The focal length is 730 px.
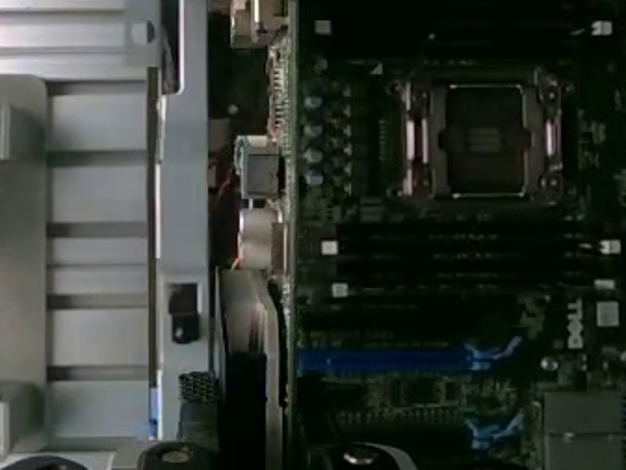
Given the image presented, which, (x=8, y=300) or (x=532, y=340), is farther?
(x=532, y=340)

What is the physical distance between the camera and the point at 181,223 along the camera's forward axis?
237 mm

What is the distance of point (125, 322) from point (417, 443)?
0.170 metres

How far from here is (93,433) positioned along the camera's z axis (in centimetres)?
40.0

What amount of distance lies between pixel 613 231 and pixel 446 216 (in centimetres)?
9.2

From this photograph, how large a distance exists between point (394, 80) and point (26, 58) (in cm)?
20.4

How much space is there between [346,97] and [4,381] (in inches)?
9.47

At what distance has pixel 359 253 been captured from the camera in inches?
15.59

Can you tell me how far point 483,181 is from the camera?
1.324ft

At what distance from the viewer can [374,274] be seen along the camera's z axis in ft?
1.302

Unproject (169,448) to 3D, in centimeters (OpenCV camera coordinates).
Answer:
(-2.2, 3.2, 11.2)

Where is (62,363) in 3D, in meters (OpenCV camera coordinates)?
(-0.139, 0.071, 0.398)

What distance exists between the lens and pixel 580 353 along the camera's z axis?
1.374ft

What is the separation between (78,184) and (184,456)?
31.2cm

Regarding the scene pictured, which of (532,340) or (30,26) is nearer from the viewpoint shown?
(30,26)

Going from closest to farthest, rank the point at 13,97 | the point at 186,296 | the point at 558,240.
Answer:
the point at 186,296
the point at 13,97
the point at 558,240

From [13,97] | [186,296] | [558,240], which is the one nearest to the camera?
[186,296]

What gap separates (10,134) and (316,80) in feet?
0.531

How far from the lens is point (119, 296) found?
0.400 m

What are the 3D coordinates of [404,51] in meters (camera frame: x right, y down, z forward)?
(0.049, -0.099, 0.396)

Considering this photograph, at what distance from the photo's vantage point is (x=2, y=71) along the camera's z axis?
0.386 m

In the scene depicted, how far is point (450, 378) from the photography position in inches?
16.11
